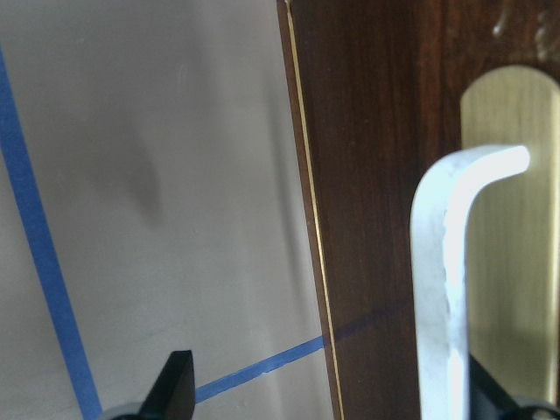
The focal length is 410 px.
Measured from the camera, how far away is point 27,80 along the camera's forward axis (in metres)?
0.188

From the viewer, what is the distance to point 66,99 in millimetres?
196

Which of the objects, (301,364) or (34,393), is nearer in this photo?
(34,393)

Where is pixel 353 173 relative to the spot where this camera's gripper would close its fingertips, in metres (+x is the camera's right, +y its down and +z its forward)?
(0.023, -0.077, 0.043)

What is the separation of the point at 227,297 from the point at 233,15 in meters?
0.165

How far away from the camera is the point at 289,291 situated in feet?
0.889

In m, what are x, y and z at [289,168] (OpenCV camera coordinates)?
(0.004, -0.028, 0.258)

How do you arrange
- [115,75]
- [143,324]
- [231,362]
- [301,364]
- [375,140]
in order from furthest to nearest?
1. [301,364]
2. [231,362]
3. [143,324]
4. [115,75]
5. [375,140]

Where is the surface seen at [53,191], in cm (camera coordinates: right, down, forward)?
(-11.2, -1.0, 19.9)

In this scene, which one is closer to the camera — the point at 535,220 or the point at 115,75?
the point at 535,220

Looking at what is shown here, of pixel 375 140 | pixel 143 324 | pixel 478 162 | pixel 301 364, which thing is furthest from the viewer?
pixel 301 364

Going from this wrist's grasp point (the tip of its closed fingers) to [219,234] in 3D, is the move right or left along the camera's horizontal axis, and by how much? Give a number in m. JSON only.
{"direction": "left", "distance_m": 0.050}

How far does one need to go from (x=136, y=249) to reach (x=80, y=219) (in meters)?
0.032

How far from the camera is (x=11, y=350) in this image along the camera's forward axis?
0.200 metres

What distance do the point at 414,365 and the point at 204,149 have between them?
0.159m

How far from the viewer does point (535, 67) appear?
0.362 feet

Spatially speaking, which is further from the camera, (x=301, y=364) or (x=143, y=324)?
(x=301, y=364)

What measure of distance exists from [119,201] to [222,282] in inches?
3.03

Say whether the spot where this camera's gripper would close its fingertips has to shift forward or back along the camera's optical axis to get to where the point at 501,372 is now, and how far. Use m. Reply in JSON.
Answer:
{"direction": "back", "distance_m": 0.029}

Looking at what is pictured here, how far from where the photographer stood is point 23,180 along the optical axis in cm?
19.2

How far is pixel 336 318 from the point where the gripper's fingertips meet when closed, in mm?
102

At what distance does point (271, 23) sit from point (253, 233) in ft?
0.413

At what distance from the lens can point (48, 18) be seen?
18.8 centimetres

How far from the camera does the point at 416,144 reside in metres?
0.159

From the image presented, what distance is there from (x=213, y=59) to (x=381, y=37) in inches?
4.00

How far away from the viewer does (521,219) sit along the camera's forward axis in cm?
11.8

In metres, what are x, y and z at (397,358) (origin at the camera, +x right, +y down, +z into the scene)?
(0.060, 0.076, 0.210)
